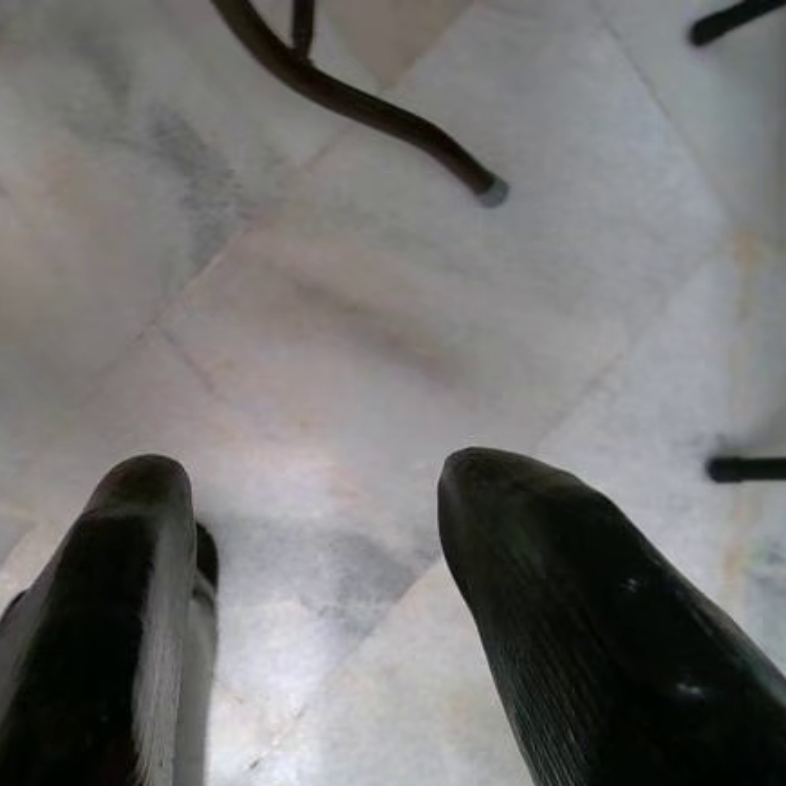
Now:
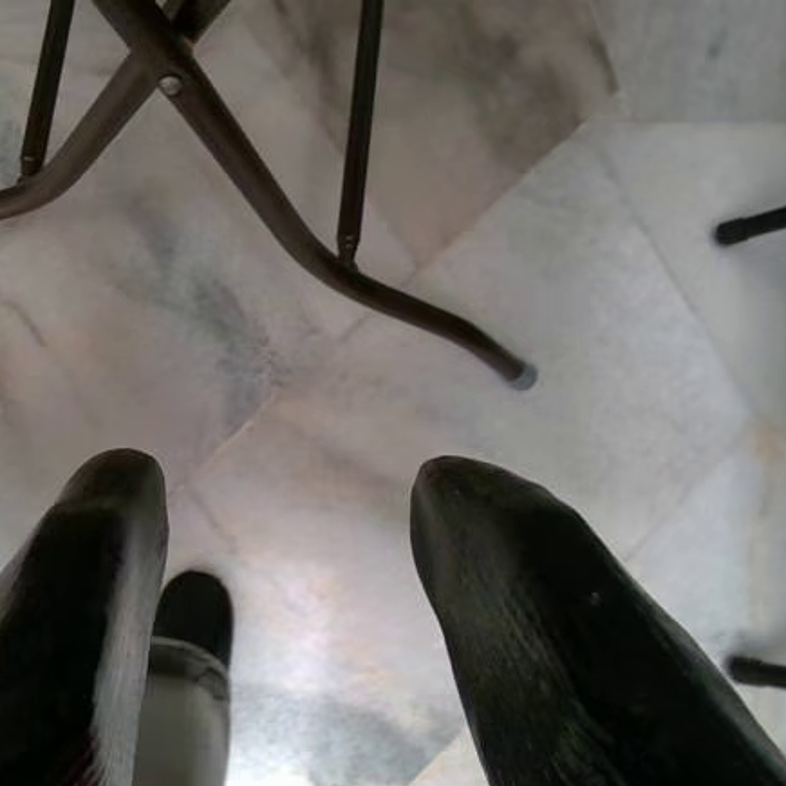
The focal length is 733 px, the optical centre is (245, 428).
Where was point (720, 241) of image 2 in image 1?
[694, 41]
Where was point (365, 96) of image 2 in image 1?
out of view
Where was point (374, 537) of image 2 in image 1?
[351, 364]
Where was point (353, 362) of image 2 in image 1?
[319, 189]
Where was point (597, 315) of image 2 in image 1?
[568, 127]
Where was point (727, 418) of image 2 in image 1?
[704, 225]
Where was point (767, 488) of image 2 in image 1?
[745, 293]
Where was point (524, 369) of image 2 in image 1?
[496, 182]
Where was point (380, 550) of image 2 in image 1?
[358, 376]
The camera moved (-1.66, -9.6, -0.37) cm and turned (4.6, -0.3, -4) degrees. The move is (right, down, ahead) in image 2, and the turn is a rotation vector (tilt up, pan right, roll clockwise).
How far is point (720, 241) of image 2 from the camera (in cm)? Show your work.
Match in image 1: (694, 41)
Lens distortion: small
Corrected for the turn = (694, 41) rotated by (-4.6, 0.3, 4) degrees = (706, 143)
Disparity in y = 143 − 241 = -98 px
Pixels from centre = 143 − 428 = -285 px
Depth = (focal length × move down − pixels from centre × move ahead) ÷ disparity = (733 × (-9.6) − (-285) × (-0.37)) ÷ (-98) = (-7036.8 − 105.45) ÷ (-98) = -7142.25 ÷ (-98) = 72.9 cm
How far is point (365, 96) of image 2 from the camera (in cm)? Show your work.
Match in image 1: out of view, so can't triangulate
Estimated depth ≈ 56.8 cm
